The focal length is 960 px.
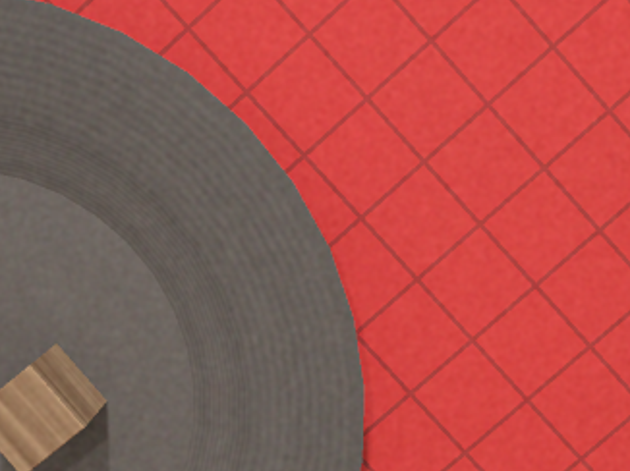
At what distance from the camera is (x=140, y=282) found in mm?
252

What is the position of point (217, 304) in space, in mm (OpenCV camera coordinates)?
(-25, 17, 247)

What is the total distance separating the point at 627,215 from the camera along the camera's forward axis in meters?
0.245

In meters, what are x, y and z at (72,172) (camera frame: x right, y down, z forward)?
(-0.061, -0.016, 0.246)

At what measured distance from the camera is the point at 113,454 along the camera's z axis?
0.853ft

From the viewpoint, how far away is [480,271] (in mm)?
250

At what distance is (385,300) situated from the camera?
0.253 m

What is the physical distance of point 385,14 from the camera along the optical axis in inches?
9.49

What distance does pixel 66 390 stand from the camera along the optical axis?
24.3 centimetres

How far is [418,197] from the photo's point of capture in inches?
9.76
